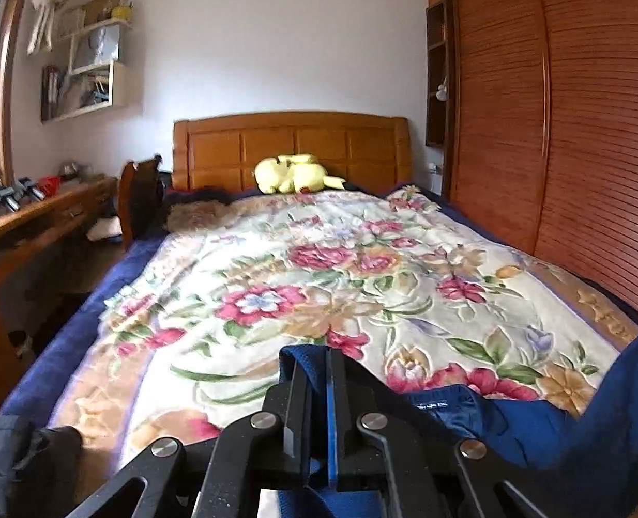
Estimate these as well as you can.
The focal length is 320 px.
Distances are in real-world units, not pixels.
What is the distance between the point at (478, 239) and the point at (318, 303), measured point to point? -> 71.0 centimetres
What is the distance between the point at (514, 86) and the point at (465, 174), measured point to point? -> 55.2 centimetres
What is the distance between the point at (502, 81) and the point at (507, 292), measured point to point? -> 97.7 centimetres
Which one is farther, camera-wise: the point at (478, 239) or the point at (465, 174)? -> The point at (465, 174)
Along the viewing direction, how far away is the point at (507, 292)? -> 70.2 centimetres
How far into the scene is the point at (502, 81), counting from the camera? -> 105.4 centimetres
